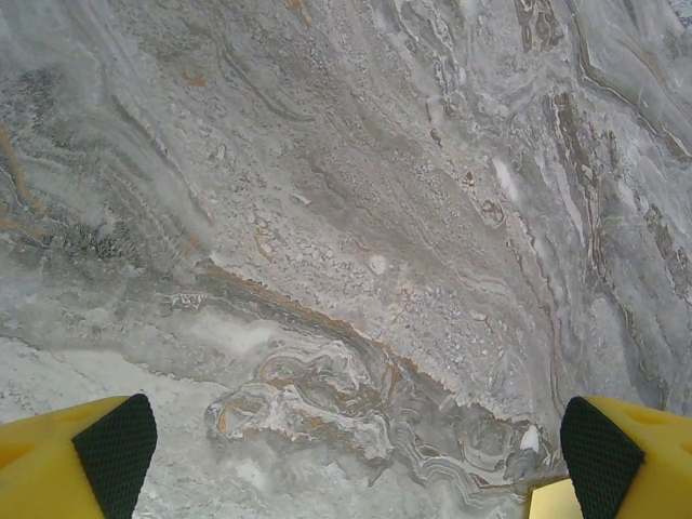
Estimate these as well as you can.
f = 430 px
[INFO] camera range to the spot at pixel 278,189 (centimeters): 19.3
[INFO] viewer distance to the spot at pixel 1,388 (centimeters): 14.2
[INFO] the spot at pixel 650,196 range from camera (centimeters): 37.9
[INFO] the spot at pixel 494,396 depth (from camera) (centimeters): 27.2
